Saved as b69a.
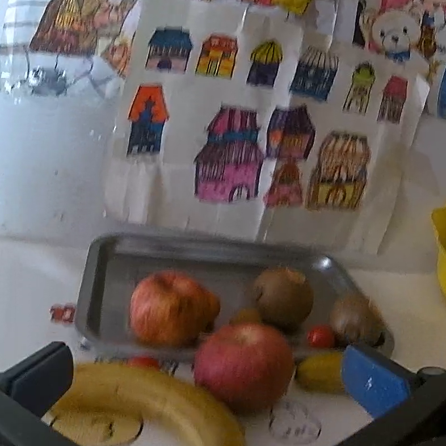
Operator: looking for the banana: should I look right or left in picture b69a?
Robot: right
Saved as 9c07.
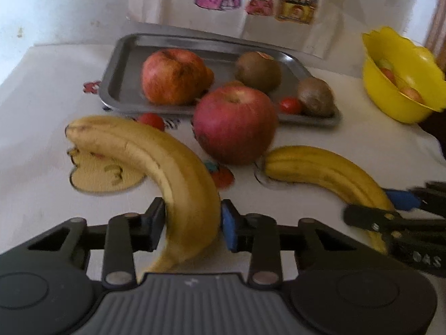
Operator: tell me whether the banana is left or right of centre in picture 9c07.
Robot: left
